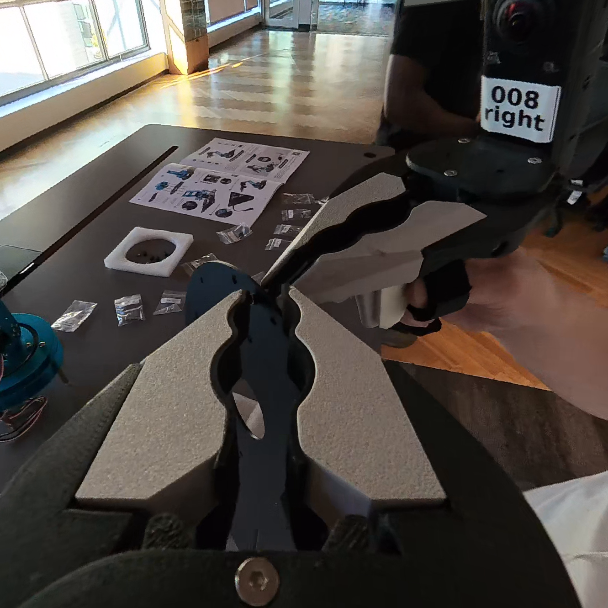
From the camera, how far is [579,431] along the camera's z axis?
165.0cm

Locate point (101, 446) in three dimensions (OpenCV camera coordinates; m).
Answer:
(-0.041, 0.028, 0.068)

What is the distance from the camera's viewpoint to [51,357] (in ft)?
1.235

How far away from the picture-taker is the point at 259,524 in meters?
0.328

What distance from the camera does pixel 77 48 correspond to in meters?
4.437

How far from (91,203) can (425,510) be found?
2.896ft

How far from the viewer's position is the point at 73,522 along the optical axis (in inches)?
2.17

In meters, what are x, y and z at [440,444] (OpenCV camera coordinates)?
(0.027, 0.028, 0.075)

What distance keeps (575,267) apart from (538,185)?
295.0cm

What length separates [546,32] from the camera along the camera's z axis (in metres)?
0.170

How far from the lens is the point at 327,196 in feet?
2.769

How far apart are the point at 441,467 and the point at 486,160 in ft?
0.604

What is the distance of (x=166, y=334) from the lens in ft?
1.651

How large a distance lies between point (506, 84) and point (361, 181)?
8.0 centimetres

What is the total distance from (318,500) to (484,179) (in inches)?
6.96

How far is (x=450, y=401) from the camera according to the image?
67.36 inches

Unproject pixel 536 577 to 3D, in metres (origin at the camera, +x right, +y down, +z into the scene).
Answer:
(0.033, 0.040, 0.055)
